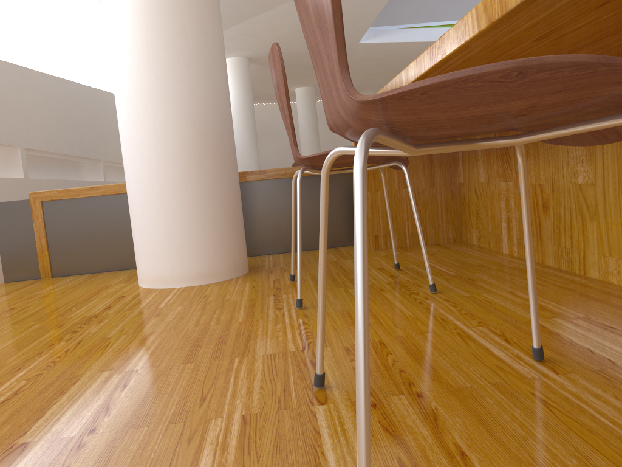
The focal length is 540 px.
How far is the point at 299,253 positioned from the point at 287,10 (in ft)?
21.2

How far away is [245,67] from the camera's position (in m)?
8.88

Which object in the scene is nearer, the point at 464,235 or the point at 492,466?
the point at 492,466

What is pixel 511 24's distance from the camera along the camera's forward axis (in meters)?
0.89

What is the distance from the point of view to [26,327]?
1514 millimetres

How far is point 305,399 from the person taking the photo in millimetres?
818

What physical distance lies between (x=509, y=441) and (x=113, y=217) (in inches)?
89.2

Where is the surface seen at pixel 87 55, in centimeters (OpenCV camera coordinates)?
(-287, -229, 692)

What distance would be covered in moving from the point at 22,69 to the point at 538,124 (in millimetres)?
5087

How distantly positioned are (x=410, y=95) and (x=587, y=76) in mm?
151

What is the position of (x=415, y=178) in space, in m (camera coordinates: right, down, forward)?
(0.46, -0.24, 2.39)

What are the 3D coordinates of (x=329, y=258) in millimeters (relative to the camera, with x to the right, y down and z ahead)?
(79, 105, 2297)

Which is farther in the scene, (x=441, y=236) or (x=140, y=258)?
(x=441, y=236)

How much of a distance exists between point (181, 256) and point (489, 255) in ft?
3.65

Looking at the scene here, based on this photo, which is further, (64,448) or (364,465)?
(64,448)

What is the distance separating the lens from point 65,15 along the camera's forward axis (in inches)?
237

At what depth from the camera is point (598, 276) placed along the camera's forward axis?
1419 mm

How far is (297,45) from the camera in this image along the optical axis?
8.59 m

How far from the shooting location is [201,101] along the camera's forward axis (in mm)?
1916

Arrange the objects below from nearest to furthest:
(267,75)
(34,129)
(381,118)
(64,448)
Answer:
(381,118), (64,448), (34,129), (267,75)

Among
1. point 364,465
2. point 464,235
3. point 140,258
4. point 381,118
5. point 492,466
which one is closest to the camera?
point 364,465

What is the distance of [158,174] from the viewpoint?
1.89 metres

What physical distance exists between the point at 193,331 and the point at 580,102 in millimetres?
1019
